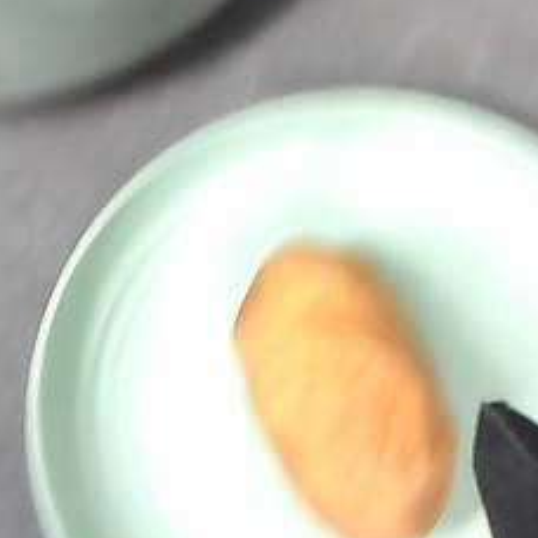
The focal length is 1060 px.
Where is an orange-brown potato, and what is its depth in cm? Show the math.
Location: (348, 407)
Edges: (267, 431), (424, 360)
Size in pixels = sqrt((424 - 267)^2 + (431 - 360)^2) = 172 px
Actual size ≈ 4.9 cm
Distance = focal length * actual size / size in pixels = 1060 * 4.9 / 172 = 30.2 cm
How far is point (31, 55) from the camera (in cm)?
36.5
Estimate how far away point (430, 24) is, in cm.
38.7
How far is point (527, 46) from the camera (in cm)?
37.3
